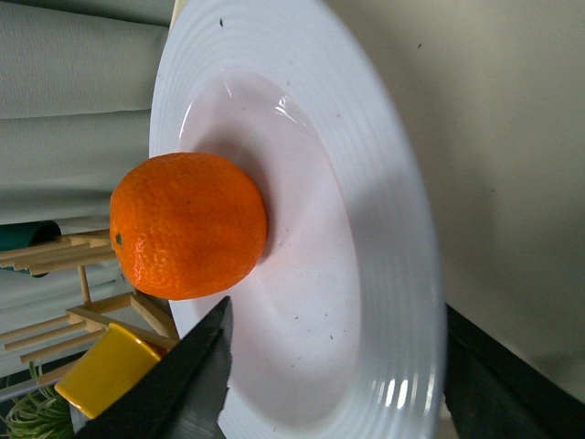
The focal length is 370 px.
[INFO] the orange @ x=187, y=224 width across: 67 mm
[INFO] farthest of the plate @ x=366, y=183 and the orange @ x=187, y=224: the orange
